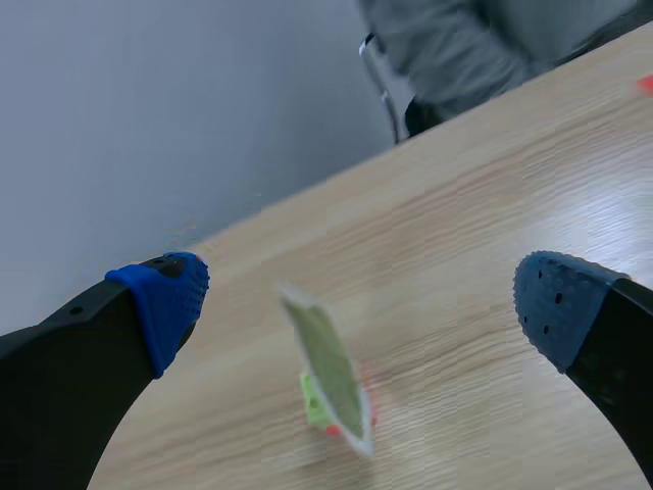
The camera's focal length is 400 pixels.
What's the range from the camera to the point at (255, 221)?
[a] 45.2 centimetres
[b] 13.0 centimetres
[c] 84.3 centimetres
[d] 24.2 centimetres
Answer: [a]
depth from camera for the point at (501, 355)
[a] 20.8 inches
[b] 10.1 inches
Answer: [b]
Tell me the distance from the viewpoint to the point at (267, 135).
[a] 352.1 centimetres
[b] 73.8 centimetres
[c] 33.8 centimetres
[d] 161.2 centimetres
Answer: [b]
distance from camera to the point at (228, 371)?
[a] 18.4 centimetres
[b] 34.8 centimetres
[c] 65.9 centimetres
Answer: [b]
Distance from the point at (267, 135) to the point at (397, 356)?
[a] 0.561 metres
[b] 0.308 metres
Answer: [a]
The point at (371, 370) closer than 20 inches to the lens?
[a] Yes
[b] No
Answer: [a]
